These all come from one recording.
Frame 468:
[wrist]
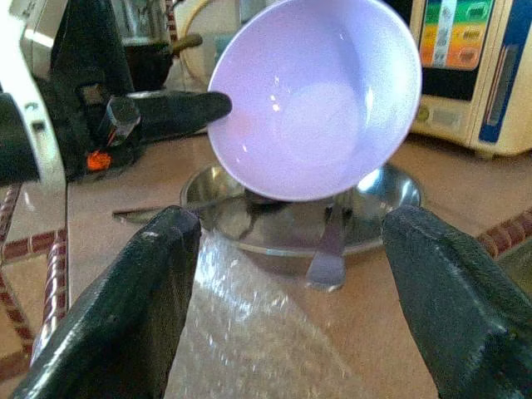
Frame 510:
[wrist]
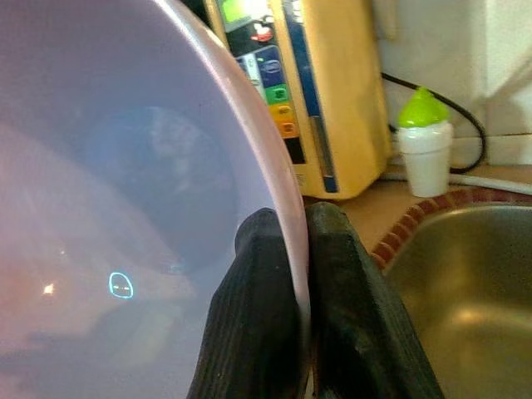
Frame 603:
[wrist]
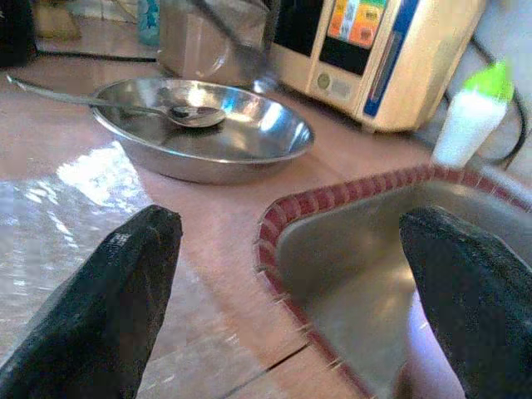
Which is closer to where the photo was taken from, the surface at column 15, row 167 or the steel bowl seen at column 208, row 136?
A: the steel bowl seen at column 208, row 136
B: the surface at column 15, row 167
B
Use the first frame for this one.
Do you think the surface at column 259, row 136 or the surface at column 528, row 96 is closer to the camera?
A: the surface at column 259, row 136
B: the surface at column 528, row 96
A
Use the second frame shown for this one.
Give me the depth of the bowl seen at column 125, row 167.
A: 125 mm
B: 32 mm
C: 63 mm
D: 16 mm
A
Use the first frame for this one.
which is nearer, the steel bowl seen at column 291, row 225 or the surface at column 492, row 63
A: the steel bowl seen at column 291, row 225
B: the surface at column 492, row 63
A
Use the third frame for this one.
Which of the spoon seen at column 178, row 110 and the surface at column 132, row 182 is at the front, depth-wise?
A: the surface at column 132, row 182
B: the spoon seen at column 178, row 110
A
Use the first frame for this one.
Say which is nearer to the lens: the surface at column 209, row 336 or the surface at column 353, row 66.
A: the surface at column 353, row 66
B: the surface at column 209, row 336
B
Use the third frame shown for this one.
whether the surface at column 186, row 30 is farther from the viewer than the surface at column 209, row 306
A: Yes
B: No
A
